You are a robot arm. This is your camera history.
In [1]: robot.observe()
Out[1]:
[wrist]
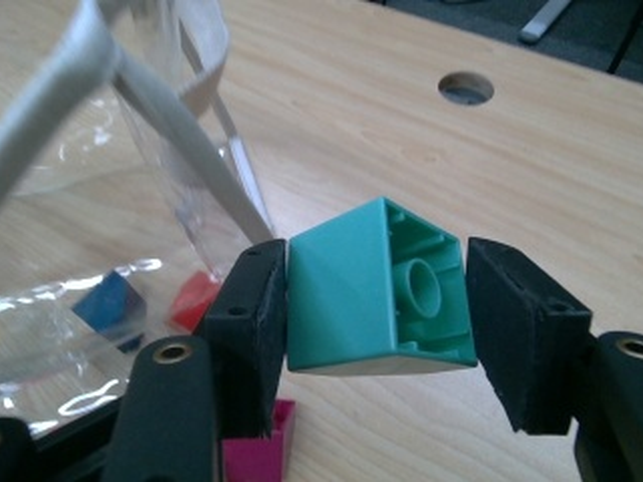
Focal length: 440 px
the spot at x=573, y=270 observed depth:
27.8 centimeters
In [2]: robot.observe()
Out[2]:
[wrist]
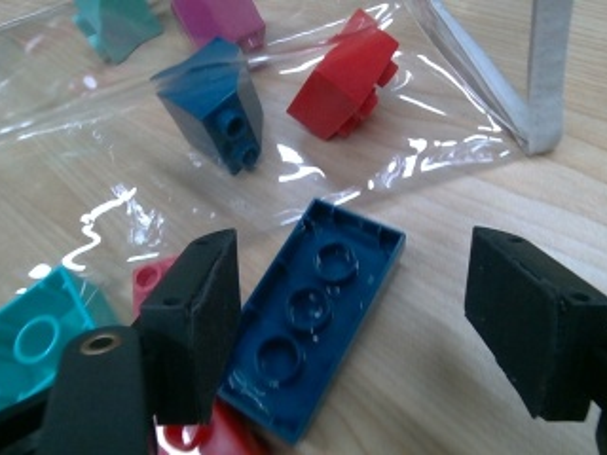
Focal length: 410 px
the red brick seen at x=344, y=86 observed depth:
13.0 centimeters
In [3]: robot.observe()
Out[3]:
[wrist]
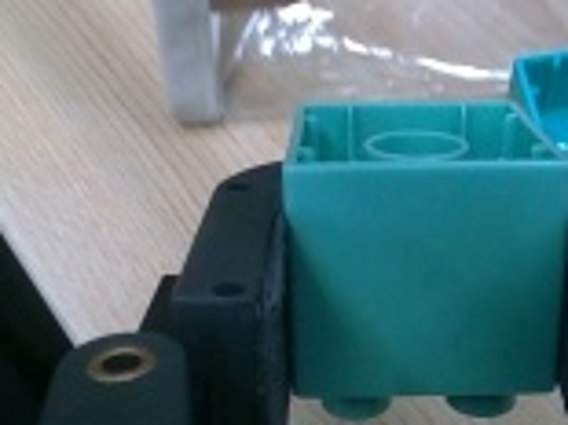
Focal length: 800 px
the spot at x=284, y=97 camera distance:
17.4 centimeters
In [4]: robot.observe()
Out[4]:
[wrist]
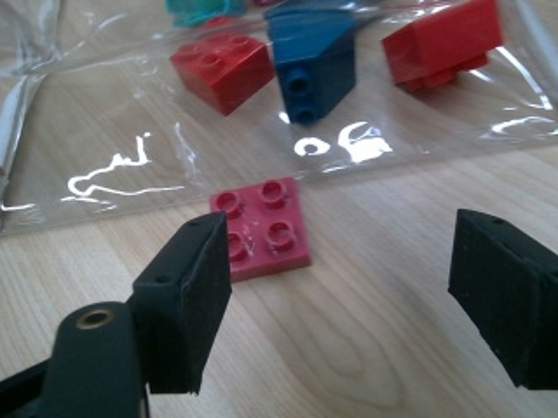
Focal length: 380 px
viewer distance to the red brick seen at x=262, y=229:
12.8 centimeters
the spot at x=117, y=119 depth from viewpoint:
18.3 centimeters
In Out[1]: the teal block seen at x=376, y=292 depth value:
8.2 centimeters
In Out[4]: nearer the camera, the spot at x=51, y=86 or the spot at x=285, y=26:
The spot at x=285, y=26
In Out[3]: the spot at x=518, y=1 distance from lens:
17.6 centimeters
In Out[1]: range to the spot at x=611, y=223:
29.6 centimeters
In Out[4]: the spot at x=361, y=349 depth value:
11.3 centimeters
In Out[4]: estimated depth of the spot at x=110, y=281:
14.2 centimeters
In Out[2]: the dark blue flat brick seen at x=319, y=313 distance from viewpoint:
11.8 centimeters
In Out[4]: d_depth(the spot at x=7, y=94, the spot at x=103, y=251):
5.1 centimeters
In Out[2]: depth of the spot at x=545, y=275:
7.1 centimeters
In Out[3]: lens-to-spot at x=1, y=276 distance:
26.1 centimeters
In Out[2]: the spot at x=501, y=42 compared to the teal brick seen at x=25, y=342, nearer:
The teal brick seen at x=25, y=342
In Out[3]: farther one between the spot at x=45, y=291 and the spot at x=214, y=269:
The spot at x=45, y=291
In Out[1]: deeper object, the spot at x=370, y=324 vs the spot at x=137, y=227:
The spot at x=137, y=227
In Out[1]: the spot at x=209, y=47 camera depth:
19.2 centimeters
